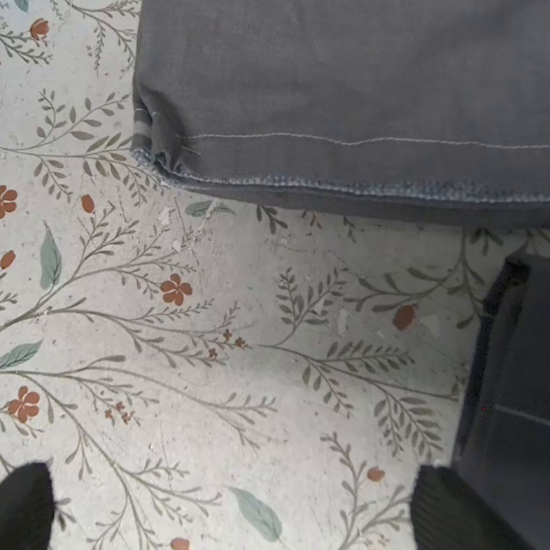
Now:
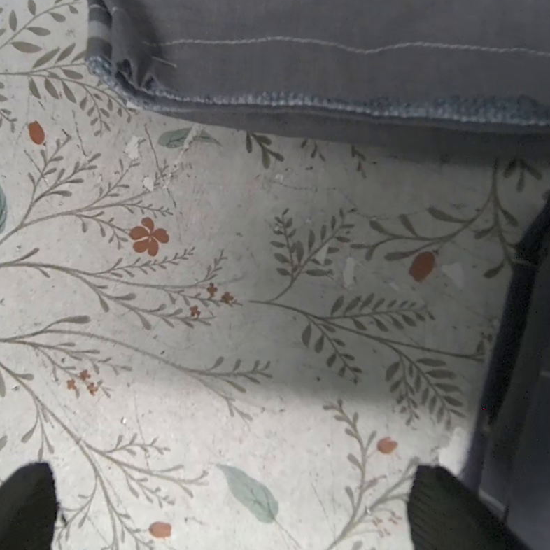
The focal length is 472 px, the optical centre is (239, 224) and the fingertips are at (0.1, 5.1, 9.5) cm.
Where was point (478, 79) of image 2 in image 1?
[439, 166]
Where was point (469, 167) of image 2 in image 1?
[441, 235]
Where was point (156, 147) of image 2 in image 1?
[183, 216]
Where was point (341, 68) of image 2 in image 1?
[329, 157]
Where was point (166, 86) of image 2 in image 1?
[192, 170]
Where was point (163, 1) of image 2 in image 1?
[191, 105]
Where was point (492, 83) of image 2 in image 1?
[451, 169]
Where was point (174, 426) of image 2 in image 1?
[194, 452]
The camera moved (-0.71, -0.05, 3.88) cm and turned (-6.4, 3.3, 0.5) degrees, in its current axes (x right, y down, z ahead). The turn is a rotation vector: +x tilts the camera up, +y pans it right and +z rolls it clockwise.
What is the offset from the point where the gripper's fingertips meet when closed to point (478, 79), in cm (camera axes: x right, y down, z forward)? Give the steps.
In image 1: (439, 166)
Lens distortion: small
Without the rotation = (439, 166) rotated by (6.4, -3.3, -0.5) degrees = (411, 112)
Parallax in x = 411 - 478 = -67 px
Pixels from centre = 411 - 239 = 172 px
Depth = (focal length * move right - pixels from centre * move ahead) / parallax = (472 * (-0.71) - 172 * 3.88) / (-67) = (-335.12 - 667.36) / (-67) = -1002.48 / (-67) = 15.0 cm
Right of the camera ~ 7.7 cm
Down from the camera ~ -4.3 cm
Offset = (right, down, depth) - fingertips = (7.7, -4.3, 15.0) - (0.1, 5.1, 9.5) = (7.6, -9.4, 5.5) cm
Between the fingers? no
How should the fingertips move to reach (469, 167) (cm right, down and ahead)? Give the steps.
In image 1: (441, 235)
Lens distortion: small
Without the rotation = (441, 235) rotated by (6.4, -3.3, -0.5) degrees = (410, 181)
Parallax in x = 410 - 469 = -59 px
Pixels from centre = 410 - 239 = 171 px
Depth = (focal length * move right - pixels from centre * move ahead) / parallax = (472 * (-0.71) - 171 * 3.88) / (-59) = (-335.12 - 663.48) / (-59) = -998.6 / (-59) = 16.9 cm
Right of the camera ~ 8.3 cm
Down from the camera ~ -1.9 cm
Offset = (right, down, depth) - fingertips = (8.3, -1.9, 16.9) - (0.1, 5.1, 9.5) = (8.2, -7.0, 7.4) cm
Between the fingers? no
